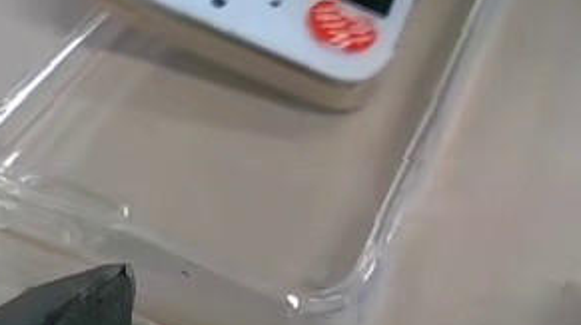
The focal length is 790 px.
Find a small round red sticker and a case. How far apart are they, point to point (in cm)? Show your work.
Small round red sticker: at (346, 30), depth: about 12.3 cm
Case: at (254, 206), depth: about 11.9 cm
Gap across the image: about 3.1 cm
Depth gap = 12.3 - 11.9 = 0.4 cm
Distance = sqrt(gap across the image^2 + depth gap^2) = sqrt(3.1^2 + 0.4^2) = 3.1 cm
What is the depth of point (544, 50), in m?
0.142
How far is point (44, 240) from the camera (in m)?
0.112
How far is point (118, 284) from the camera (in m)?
0.090
